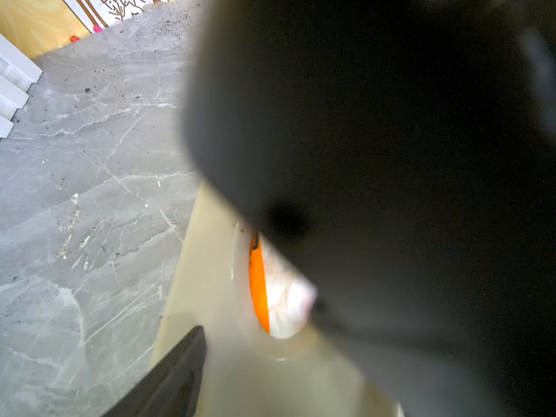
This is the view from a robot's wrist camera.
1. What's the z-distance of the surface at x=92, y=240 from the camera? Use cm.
Maybe 23.0 cm.
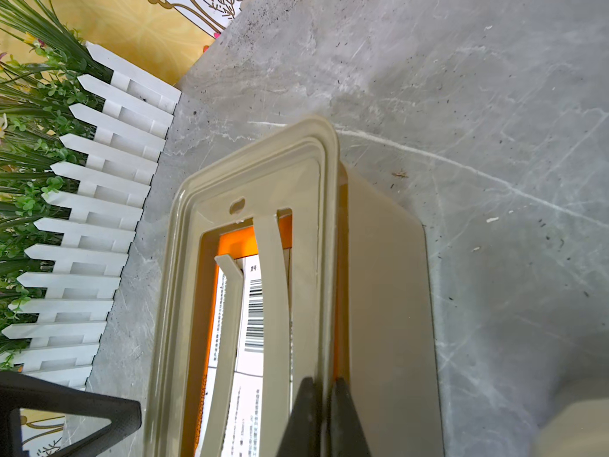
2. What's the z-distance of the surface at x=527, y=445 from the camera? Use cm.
Maybe 13.3 cm.
